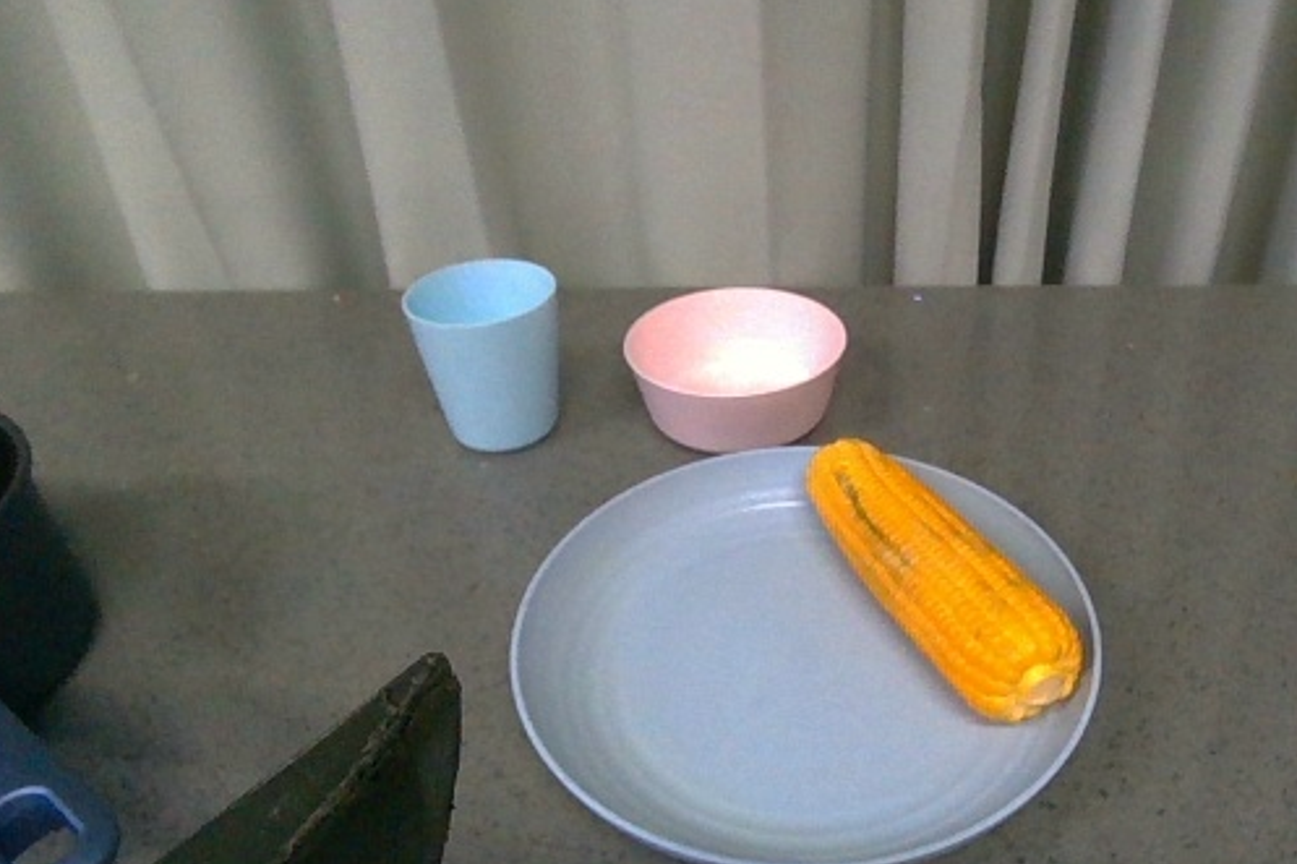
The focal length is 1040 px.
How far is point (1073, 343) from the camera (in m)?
0.659
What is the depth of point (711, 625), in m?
0.434
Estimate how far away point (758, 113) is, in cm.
64.5
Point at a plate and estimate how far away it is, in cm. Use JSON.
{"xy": [721, 693], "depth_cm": 40.3}
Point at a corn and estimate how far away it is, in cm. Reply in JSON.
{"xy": [987, 627], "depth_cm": 37.5}
